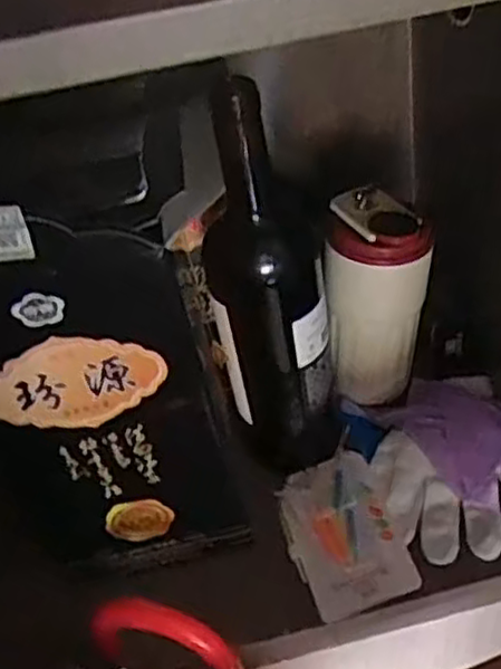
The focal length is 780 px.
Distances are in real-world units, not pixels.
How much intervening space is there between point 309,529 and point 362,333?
5.66 inches

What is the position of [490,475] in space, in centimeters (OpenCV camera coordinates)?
(17.0, 10.0, 54.4)

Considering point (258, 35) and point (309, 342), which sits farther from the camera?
point (309, 342)

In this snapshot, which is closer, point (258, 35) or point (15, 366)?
point (258, 35)

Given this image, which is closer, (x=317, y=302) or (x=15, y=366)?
(x=15, y=366)

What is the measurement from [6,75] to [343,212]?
13.30 inches

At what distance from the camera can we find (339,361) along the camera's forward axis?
58.6cm

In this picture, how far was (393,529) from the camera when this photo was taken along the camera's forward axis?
0.533 metres

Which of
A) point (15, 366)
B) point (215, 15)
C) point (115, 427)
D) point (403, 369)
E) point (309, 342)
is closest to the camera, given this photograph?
point (215, 15)

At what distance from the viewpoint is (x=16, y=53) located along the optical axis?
0.239 m

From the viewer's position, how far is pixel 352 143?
0.620m

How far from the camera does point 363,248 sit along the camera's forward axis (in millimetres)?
527

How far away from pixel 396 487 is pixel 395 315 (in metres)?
0.122

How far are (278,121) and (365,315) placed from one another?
17.0 cm

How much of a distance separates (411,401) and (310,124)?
0.229 meters

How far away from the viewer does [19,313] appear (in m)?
0.381

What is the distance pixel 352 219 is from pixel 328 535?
0.720ft

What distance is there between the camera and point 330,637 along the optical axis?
20.07 inches

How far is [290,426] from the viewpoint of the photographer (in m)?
0.593

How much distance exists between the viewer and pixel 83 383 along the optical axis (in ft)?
1.375

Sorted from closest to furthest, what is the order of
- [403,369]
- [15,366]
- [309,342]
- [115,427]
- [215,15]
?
[215,15], [15,366], [115,427], [309,342], [403,369]

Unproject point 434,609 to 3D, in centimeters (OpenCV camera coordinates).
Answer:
(12.3, 18.3, 51.6)

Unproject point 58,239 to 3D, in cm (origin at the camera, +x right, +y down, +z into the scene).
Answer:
(-12.0, -6.0, 50.2)
